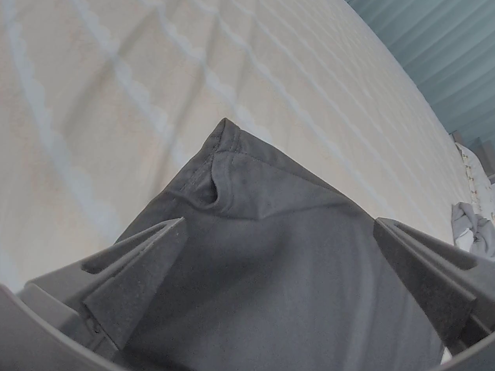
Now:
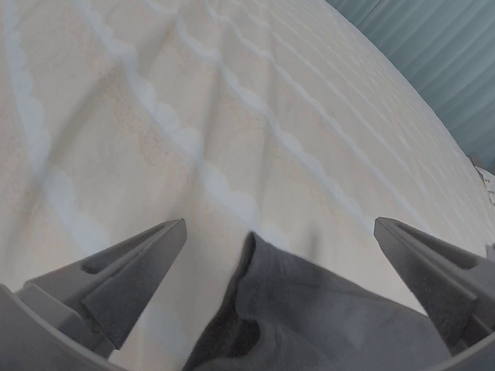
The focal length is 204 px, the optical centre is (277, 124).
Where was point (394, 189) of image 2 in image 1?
[348, 116]
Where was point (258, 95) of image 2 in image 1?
[244, 35]
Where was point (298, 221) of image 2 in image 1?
[263, 107]
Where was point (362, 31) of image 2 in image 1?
[356, 3]
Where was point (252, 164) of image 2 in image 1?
[236, 70]
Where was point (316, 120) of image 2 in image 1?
[285, 56]
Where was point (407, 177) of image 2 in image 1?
[364, 114]
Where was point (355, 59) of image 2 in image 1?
[336, 23]
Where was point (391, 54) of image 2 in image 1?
[382, 27]
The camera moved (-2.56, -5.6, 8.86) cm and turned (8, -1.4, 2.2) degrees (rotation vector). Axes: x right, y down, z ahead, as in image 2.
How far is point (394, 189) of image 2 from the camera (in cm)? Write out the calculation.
In image 1: (348, 116)
Lens distortion: too large to triangulate
Estimated depth ≈ 23.5 cm
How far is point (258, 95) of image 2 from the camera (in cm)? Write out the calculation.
In image 1: (244, 35)
Lens distortion: too large to triangulate
Estimated depth ≈ 19.2 cm
